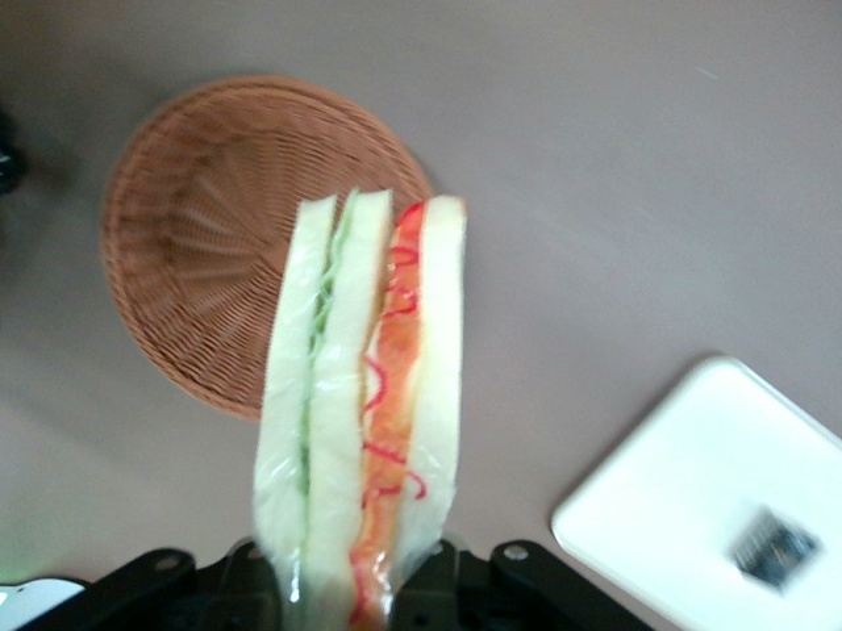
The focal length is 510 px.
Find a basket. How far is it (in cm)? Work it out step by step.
Position in the image: (212, 180)
Opposite edges: (142, 347), (336, 95)
Size in the image = √((336 − 142)² + (347 − 95)²) = 318 px
Physical size ≈ 26.9 cm
Distance = focal length × physical size ÷ size in the image = 510 × 26.9 ÷ 318 = 43.1 cm
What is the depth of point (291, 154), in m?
0.439
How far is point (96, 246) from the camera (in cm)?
47.5
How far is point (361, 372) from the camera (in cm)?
11.9
